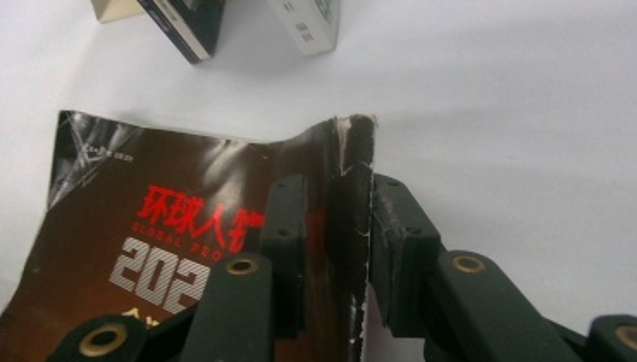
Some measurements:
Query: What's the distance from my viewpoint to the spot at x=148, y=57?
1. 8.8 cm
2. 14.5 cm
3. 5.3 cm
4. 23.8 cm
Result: 4
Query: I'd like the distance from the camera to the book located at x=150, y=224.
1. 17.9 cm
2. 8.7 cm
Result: 1
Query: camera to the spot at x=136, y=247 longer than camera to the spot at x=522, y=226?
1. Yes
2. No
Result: 1
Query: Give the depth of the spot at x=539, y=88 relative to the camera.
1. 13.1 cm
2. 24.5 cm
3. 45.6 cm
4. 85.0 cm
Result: 1
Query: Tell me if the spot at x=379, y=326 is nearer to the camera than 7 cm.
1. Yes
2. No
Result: 2
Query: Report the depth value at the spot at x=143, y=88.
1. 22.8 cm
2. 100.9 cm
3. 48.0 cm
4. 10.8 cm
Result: 1
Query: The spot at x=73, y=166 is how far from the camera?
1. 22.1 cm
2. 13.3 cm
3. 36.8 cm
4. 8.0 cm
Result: 1
